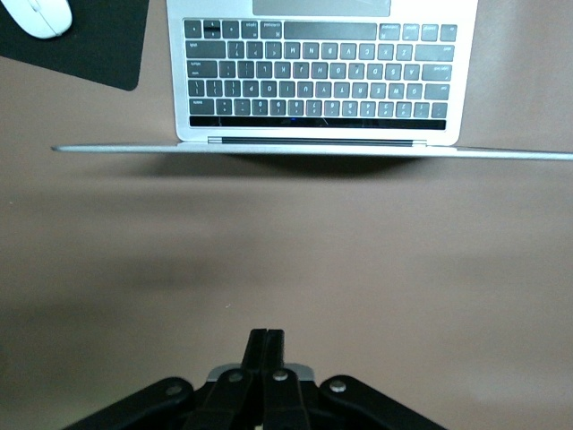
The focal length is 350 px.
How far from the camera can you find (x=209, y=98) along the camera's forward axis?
1.187ft

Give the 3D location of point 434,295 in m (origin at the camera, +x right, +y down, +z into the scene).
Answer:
(0.180, 0.094, 0.427)

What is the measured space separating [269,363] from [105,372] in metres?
0.44

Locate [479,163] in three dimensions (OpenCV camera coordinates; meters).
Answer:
(0.211, -0.061, 0.382)

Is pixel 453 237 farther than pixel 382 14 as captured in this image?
Yes

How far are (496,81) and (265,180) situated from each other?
0.27 m

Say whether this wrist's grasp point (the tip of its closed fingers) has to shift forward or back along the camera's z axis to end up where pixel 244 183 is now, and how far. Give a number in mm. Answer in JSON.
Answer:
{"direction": "forward", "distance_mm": 226}

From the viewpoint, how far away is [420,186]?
1.280ft

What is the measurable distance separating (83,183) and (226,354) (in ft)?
0.89

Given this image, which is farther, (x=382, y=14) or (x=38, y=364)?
(x=38, y=364)

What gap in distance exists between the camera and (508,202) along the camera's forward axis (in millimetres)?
394

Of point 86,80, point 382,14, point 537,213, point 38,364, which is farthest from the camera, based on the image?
point 38,364

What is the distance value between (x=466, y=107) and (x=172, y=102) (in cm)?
31.3

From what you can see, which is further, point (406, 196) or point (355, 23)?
point (406, 196)

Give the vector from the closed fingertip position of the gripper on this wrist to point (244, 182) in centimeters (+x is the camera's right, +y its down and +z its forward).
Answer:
(-4.0, -10.3, 22.6)

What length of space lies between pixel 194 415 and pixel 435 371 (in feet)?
1.49

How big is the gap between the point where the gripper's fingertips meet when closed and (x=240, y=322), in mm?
288

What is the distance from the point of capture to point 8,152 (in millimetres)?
383

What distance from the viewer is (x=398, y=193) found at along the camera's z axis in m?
0.39

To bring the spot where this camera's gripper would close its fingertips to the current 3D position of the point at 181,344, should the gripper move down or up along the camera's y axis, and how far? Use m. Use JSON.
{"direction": "down", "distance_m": 0.101}

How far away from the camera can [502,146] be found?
377 millimetres

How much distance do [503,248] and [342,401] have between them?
0.39 meters

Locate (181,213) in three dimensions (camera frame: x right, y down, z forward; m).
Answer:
(-0.125, -0.006, 0.401)

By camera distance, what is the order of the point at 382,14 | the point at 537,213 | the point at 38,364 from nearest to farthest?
the point at 382,14
the point at 537,213
the point at 38,364

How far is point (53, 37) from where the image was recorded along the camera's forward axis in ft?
1.15

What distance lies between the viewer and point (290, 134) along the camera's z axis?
0.37m

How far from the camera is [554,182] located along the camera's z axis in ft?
1.27
